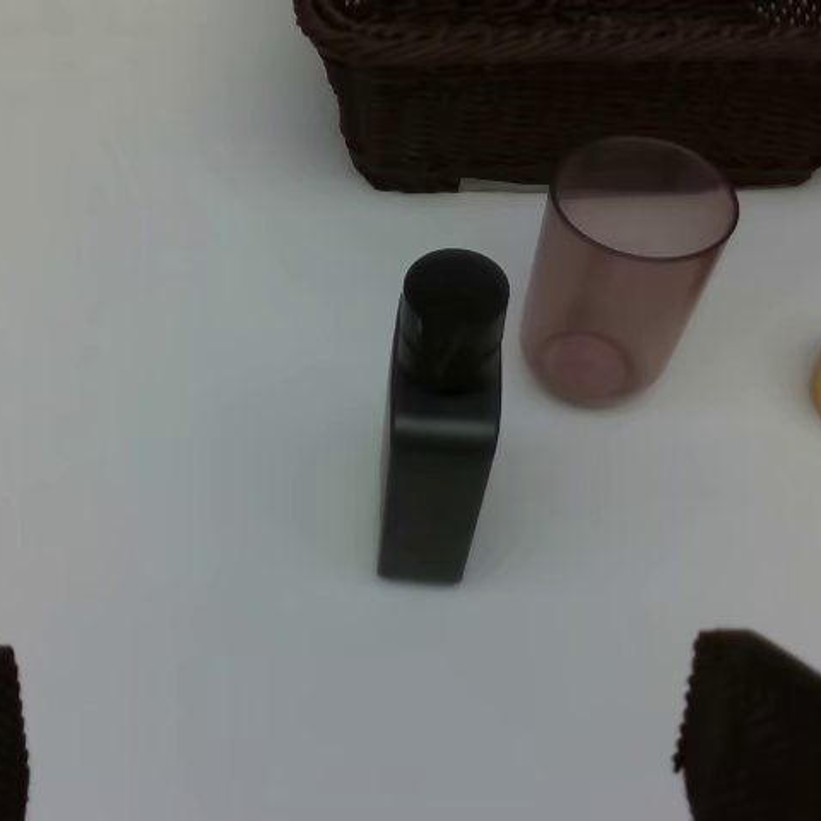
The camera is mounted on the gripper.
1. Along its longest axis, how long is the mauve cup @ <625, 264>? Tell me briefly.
It's about 10.8 cm long.
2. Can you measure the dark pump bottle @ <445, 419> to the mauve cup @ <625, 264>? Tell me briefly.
Estimated: 9.9 cm.
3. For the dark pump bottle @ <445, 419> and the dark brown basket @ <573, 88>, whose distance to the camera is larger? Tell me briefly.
Farther: the dark brown basket
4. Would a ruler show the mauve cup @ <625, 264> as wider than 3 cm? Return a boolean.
True
